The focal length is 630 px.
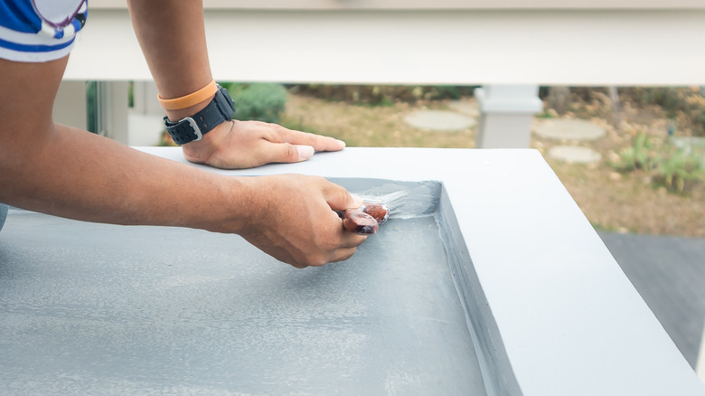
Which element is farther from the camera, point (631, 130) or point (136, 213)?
point (631, 130)

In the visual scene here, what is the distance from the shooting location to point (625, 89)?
9219mm

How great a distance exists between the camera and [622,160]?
7215mm

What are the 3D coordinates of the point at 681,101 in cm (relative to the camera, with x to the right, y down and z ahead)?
(445, -130, 855)

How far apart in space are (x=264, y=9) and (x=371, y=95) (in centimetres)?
577

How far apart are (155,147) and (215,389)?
0.95 m

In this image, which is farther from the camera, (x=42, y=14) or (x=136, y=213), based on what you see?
(x=136, y=213)

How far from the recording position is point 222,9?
3.28 metres

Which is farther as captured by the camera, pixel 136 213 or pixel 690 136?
pixel 690 136

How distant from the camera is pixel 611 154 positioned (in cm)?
749

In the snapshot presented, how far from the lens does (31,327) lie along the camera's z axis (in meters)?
1.05

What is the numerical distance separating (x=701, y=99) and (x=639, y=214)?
3135mm

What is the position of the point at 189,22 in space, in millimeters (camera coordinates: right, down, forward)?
(-348, -375, 1348)

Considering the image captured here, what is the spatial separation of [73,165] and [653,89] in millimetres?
9413

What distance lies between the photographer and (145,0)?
1.30m

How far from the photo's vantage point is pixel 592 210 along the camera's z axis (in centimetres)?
652

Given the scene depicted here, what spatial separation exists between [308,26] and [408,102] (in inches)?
220

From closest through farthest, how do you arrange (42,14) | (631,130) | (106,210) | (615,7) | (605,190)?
(42,14) → (106,210) → (615,7) → (605,190) → (631,130)

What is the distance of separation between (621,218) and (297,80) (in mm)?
4342

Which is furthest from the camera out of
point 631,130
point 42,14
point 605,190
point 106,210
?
point 631,130

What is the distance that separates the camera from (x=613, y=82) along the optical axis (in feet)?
11.4

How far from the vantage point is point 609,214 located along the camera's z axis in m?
6.45

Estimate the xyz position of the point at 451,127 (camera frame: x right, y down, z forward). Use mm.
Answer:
(1237, -887, 7902)
